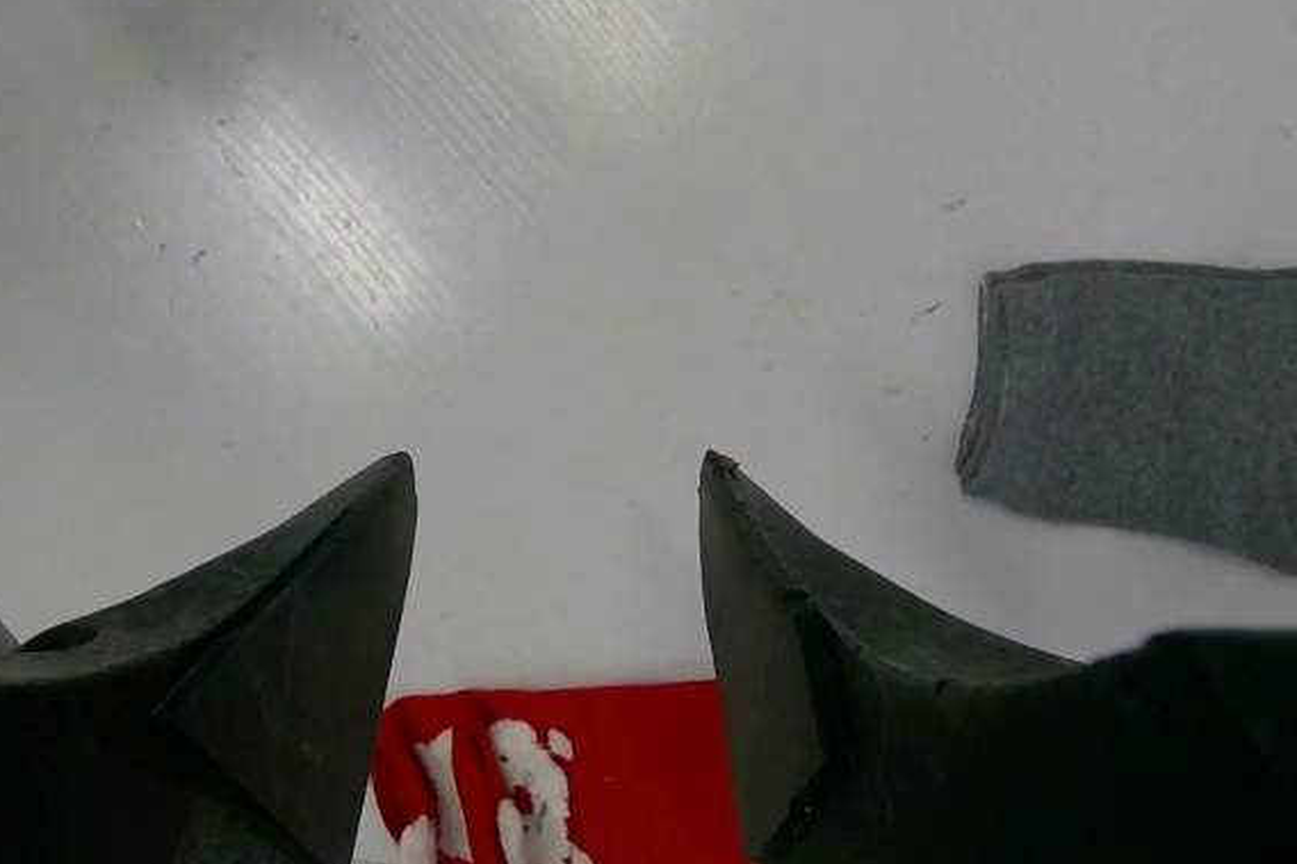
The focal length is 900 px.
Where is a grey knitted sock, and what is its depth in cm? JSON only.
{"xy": [1138, 381], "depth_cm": 28.8}
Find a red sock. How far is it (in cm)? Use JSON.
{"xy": [514, 794], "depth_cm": 34.2}
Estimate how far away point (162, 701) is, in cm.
6.3
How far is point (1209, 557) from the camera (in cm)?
29.6
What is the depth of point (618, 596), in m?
0.334
